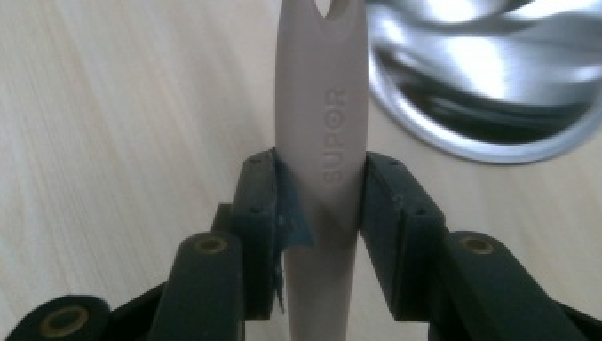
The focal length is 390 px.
- Depth reading at pixel (64, 235)? [cm] Round it.
- 15 centimeters.
- Is pixel (329, 277) farther from the camera than pixel (361, 315), or is it the other way around?
- Pixel (361, 315).
- distance pixel (64, 235) and pixel (174, 215)
[cm] Round it.
- 4 centimeters.
